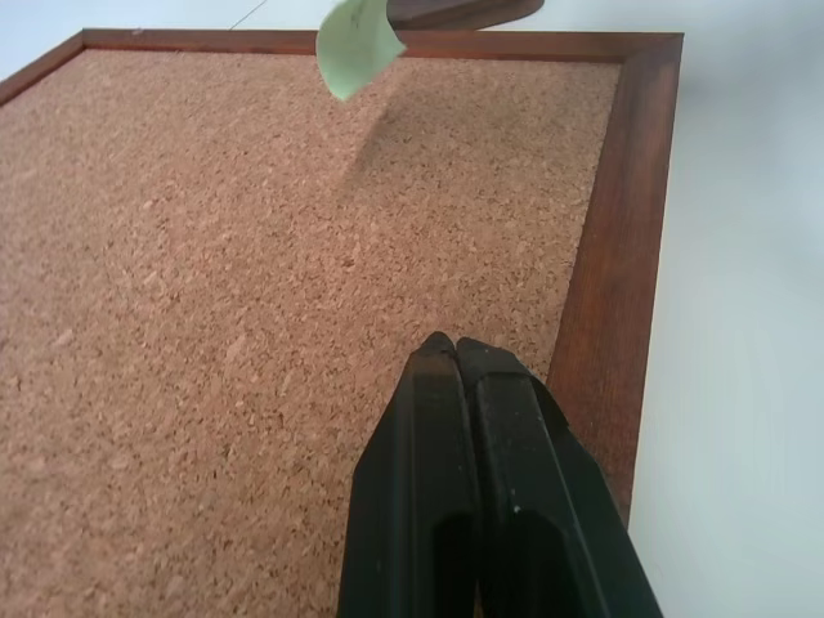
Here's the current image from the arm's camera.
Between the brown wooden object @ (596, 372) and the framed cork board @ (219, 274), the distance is 9.7 cm.
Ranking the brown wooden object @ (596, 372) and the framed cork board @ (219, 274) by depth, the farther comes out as the framed cork board.
